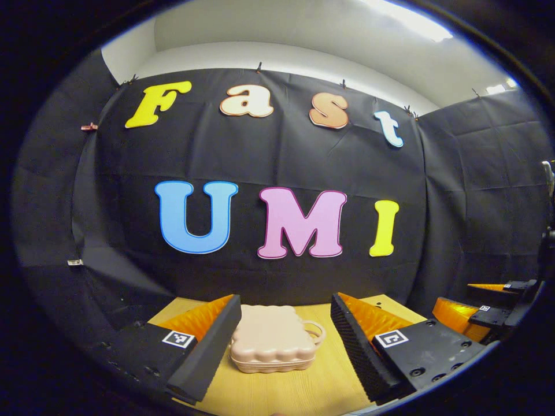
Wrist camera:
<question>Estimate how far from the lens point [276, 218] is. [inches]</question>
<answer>About 27.6 in</answer>
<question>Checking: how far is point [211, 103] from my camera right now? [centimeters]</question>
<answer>About 68.1 cm</answer>
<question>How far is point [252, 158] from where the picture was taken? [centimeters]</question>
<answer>About 70.7 cm</answer>
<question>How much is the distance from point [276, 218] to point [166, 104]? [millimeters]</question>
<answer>About 808 mm</answer>
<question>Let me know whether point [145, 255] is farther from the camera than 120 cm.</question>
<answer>Nope</answer>
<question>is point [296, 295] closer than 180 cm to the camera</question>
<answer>Yep</answer>
